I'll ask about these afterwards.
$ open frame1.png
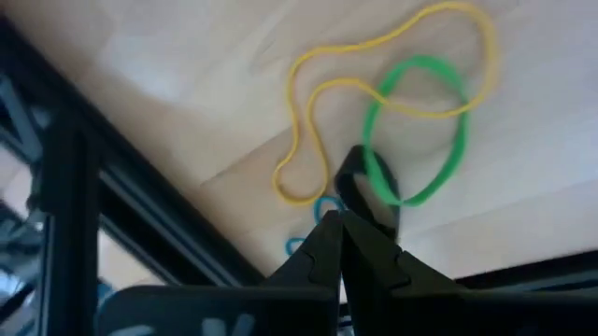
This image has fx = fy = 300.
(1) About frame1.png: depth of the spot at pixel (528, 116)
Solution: 4.9 in
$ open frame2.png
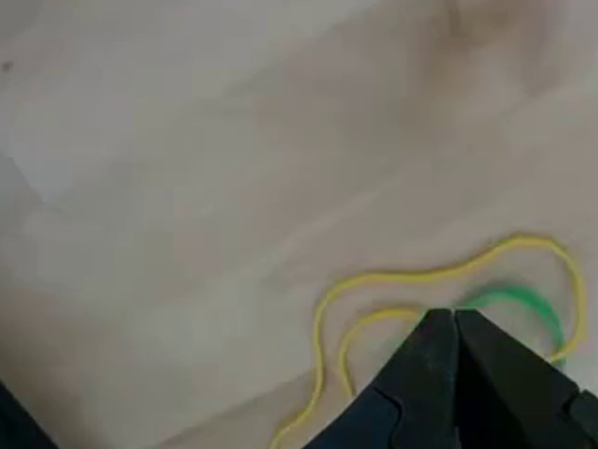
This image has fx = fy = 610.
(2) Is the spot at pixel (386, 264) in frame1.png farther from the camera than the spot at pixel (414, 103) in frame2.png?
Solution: no
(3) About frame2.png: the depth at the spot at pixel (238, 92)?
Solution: 7.2 in
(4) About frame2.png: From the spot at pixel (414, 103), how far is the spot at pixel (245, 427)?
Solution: 5.0 in
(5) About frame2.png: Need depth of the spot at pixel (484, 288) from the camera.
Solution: 7.4 in
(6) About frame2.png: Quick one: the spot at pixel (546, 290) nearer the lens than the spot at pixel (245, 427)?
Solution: yes
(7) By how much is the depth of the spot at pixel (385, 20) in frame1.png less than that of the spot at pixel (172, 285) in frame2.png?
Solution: 3.3 in
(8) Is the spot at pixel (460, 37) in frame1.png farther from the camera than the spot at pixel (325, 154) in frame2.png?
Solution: no
